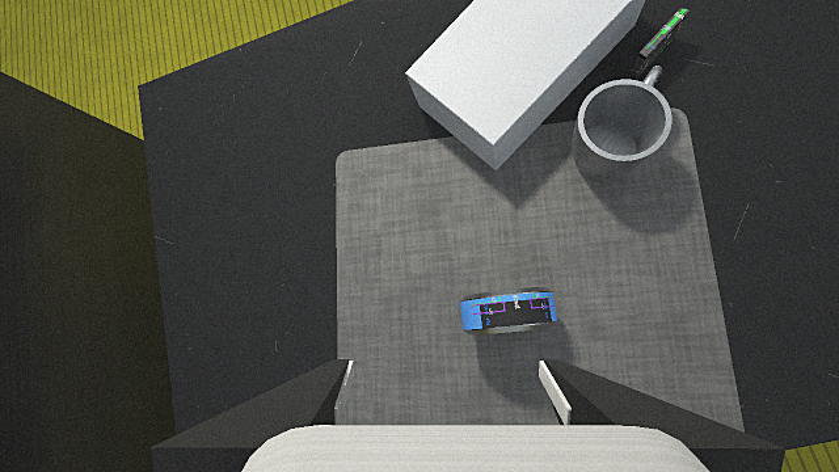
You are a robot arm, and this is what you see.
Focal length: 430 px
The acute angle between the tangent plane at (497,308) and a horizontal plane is 11°.
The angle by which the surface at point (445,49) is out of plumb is 90°.
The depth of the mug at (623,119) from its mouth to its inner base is 7.1 centimeters.
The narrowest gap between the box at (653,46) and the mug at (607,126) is 1.5 centimeters.
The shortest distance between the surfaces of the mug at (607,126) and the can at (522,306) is 12.1 centimeters.
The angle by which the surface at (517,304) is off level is 12°.
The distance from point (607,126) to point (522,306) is 22.3 centimeters.
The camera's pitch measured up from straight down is 16°.
